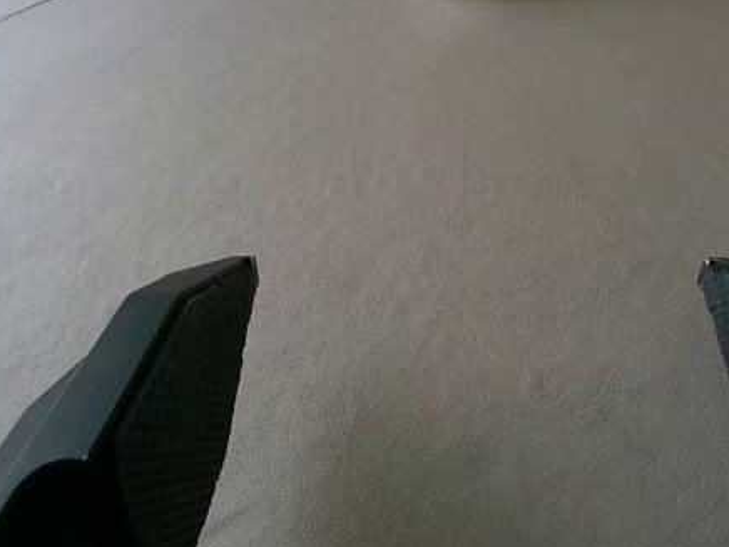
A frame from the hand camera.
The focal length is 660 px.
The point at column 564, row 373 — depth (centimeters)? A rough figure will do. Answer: Maybe 11 cm.
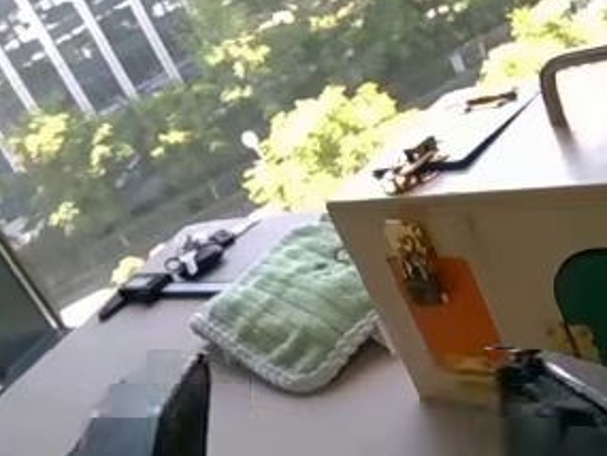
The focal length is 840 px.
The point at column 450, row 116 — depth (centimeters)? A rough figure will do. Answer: Maybe 43 cm.
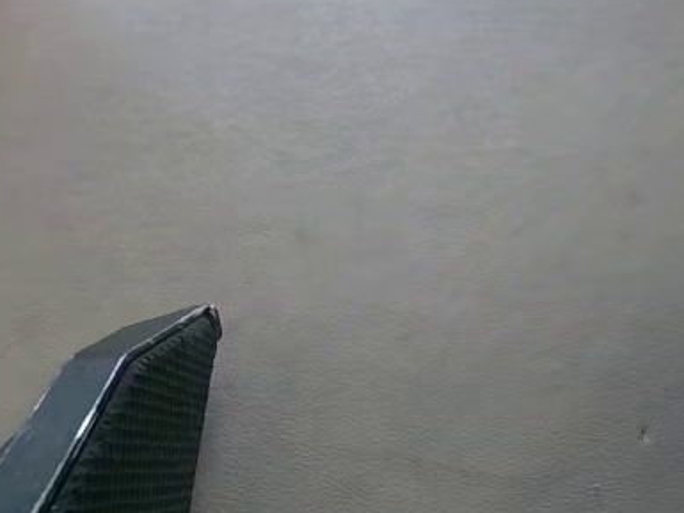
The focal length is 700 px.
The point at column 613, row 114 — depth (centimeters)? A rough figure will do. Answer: Maybe 13 cm.
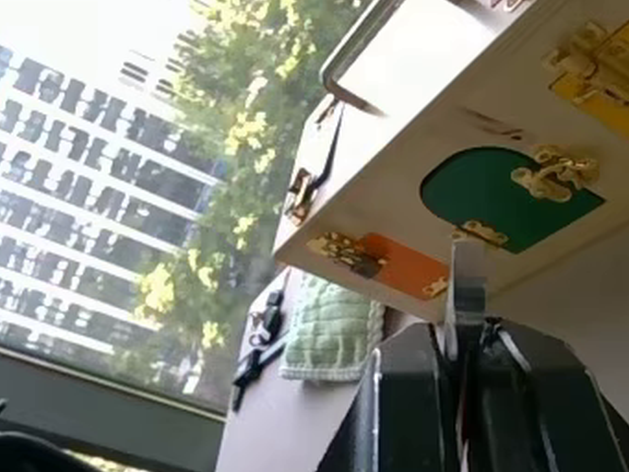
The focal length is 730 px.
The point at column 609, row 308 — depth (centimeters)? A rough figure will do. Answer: Maybe 35 cm.
